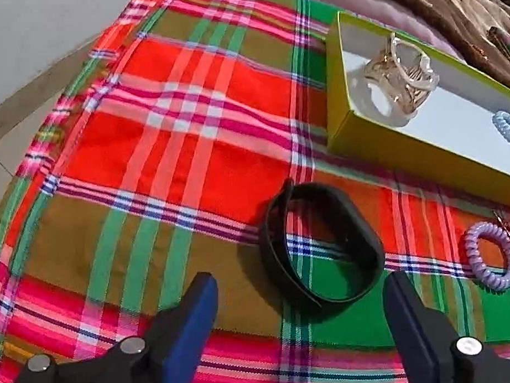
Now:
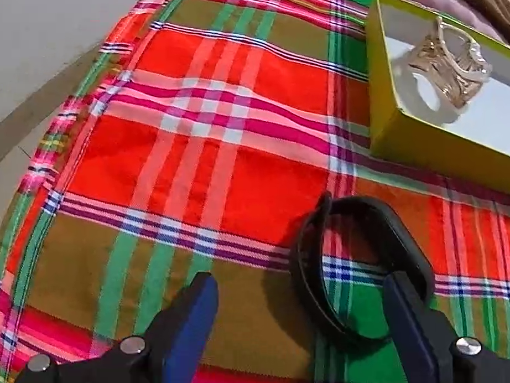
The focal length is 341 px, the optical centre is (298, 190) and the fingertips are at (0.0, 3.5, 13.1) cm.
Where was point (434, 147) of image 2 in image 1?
[386, 146]
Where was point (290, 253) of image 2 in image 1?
[259, 231]
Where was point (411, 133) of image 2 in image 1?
[364, 133]
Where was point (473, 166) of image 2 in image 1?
[423, 163]
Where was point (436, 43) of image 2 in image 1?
[388, 57]
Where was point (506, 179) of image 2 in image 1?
[454, 175]
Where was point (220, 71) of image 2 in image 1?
[197, 77]
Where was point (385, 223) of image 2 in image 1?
[342, 209]
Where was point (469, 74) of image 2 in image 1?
[418, 83]
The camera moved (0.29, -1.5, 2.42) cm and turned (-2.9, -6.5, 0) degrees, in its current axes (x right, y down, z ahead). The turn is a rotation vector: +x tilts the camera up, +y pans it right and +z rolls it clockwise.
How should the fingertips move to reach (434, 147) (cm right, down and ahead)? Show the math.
Same point in image 1: (386, 146)
Lens distortion: small
With the camera's turn undone = (386, 146) rotated by (2.9, 6.5, 0) degrees = (430, 126)
Disparity in y = 126 - 147 = -21 px
Pixels from centre = 126 - 190 = -64 px
Depth = (focal length * move down - pixels from centre * move ahead) / disparity = (341 * (-1.5) - (-64) * 2.42) / (-21) = (-511.5 - (-154.88)) / (-21) = -356.62 / (-21) = 17.0 cm
Right of the camera: about 7.2 cm
Down from the camera: about -2.3 cm
From the fingertips = (right, down, depth) - fingertips = (7.2, -2.3, 17.0) - (0.0, 3.5, 13.1) = (7.2, -5.8, 3.9) cm
Is that point where the fingertips would close? no
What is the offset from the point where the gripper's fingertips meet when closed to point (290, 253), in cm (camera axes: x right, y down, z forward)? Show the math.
Same point in image 1: (259, 231)
Lens distortion: small
With the camera's turn undone = (259, 231) rotated by (2.9, 6.5, 0) degrees = (298, 213)
Disparity in y = 213 - 253 = -40 px
Pixels from centre = 213 - 190 = 23 px
Depth = (focal length * move down - pixels from centre * move ahead) / disparity = (341 * (-1.5) - 23 * 2.42) / (-40) = (-511.5 - 55.66) / (-40) = -567.16 / (-40) = 14.2 cm
Right of the camera = (x - centre x) * depth / focal length = (290 - 298) * 14.2 / 341 = -0.3 cm
Down from the camera = (y - centre y) * depth / focal length = (253 - 190) * 14.2 / 341 = 2.6 cm
From the fingertips = (right, down, depth) - fingertips = (-0.3, 2.6, 14.2) - (0.0, 3.5, 13.1) = (-0.3, -0.9, 1.1) cm
Is that point where the fingertips would close? maybe
